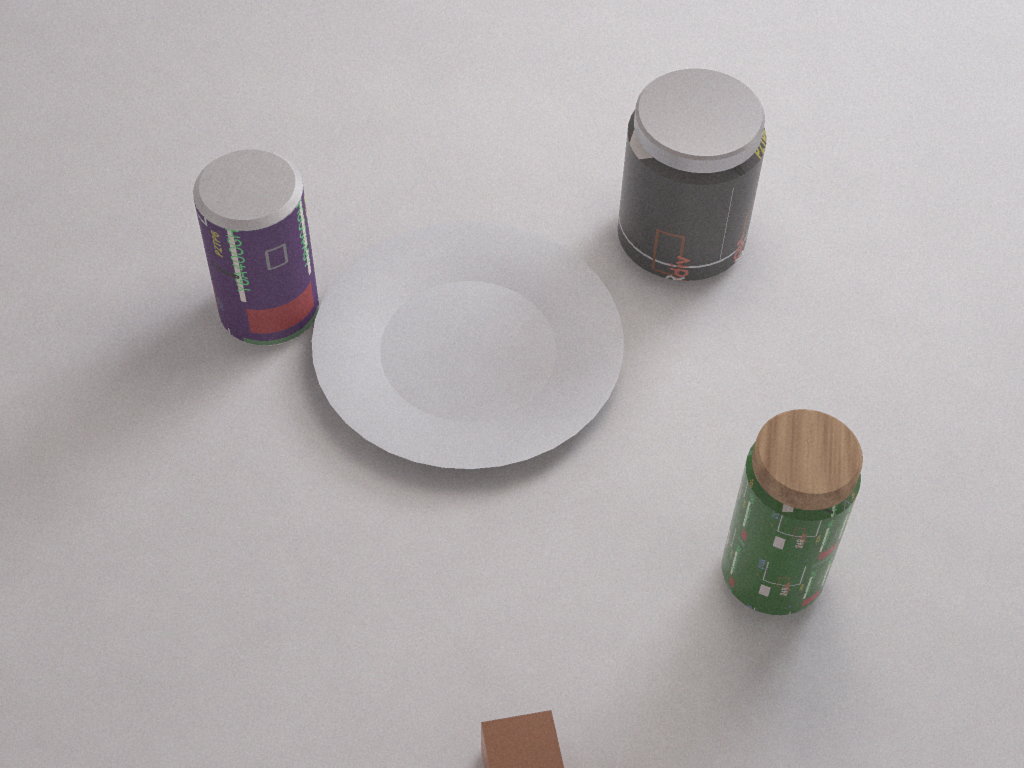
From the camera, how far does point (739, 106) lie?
995mm

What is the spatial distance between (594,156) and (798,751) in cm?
46.3

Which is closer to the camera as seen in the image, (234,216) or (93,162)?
(234,216)

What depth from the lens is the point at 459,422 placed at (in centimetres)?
98.9

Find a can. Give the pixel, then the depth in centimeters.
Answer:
(257, 246), 94.4 centimeters

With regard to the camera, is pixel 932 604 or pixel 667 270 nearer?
pixel 932 604

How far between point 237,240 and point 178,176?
20.0cm

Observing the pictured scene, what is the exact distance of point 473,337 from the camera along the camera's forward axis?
103.0cm

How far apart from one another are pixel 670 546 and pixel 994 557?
7.66 inches

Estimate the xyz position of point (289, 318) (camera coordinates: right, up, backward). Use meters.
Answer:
(-0.143, 0.042, -1.008)

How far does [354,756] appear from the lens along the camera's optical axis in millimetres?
864

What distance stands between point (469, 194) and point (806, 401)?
0.281 meters

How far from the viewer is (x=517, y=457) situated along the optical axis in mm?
961

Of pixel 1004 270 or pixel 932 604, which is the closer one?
pixel 932 604

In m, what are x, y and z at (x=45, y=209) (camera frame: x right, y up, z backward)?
(-0.325, 0.122, -1.095)

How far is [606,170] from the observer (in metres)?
1.125

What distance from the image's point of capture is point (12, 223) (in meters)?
1.087

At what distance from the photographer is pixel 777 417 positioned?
84.0 centimetres
